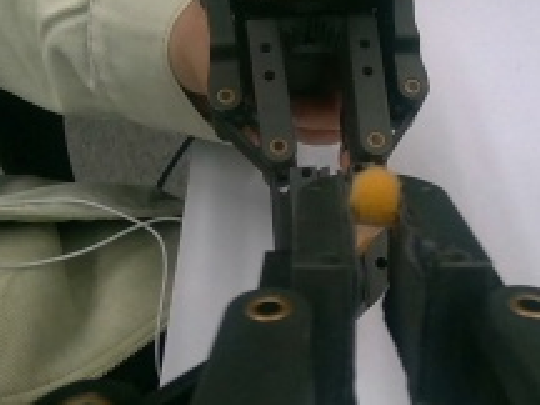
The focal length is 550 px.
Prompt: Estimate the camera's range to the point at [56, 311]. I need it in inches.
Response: From where the picture was taken, the point at [56, 311] is about 12.0 inches away.

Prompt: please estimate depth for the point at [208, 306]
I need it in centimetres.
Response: The distance from the camera to the point at [208, 306] is 28.2 centimetres.

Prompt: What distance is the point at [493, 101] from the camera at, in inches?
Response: The range from the camera to the point at [493, 101] is 13.6 inches.

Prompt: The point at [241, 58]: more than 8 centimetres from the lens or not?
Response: Yes

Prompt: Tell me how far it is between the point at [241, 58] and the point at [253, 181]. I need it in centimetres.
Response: As the crow flies, the point at [241, 58] to the point at [253, 181] is 15.9 centimetres.

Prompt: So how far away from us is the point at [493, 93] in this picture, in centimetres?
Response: Measured from the camera, the point at [493, 93] is 34.9 centimetres away.

